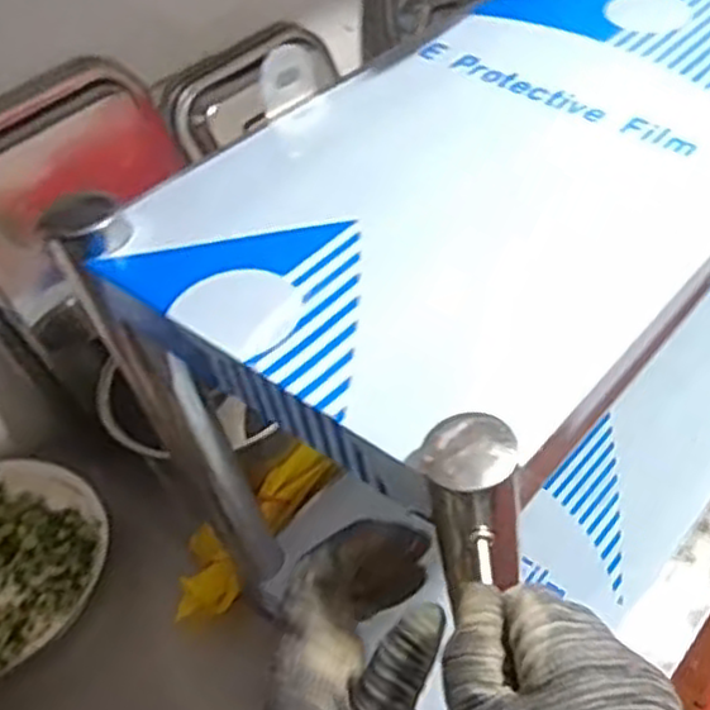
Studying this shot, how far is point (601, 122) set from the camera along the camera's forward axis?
1.642 ft

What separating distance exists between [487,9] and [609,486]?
0.400m

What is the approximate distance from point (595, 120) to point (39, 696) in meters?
0.629

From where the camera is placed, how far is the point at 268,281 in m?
0.448

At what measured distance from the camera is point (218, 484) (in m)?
0.629

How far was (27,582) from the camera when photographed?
0.819 m

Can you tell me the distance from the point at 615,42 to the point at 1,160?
491 millimetres

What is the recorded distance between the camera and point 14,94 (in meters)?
0.751

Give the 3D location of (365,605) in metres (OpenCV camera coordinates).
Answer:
(0.010, 0.125, 0.437)

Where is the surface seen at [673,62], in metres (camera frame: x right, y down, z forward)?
(0.216, -0.199, 0.539)

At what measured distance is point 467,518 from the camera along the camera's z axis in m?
0.344

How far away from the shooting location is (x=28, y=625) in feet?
2.595

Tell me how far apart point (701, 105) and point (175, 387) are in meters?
0.380

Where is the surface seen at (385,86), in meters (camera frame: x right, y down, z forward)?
(0.026, -0.175, 0.563)

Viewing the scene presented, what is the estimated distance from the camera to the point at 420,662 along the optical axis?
0.347 m

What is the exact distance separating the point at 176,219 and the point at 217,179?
0.039m

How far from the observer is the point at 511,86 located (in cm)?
54.3
